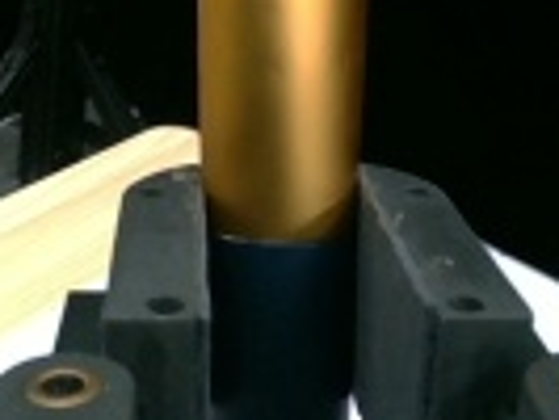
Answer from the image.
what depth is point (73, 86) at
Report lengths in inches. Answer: Point (73, 86) is at a depth of 57.0 inches.
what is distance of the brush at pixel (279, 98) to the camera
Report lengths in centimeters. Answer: Relative to the camera, the brush at pixel (279, 98) sits at a depth of 9.2 centimeters.
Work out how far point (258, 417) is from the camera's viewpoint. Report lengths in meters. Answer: From the lens, point (258, 417) is about 0.097 meters away.
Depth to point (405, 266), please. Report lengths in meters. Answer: Point (405, 266) lies at roughly 0.082 meters from the camera.
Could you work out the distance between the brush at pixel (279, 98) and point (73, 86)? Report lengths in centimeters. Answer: The distance of the brush at pixel (279, 98) from point (73, 86) is about 140.9 centimeters.
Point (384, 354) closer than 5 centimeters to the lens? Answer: nope
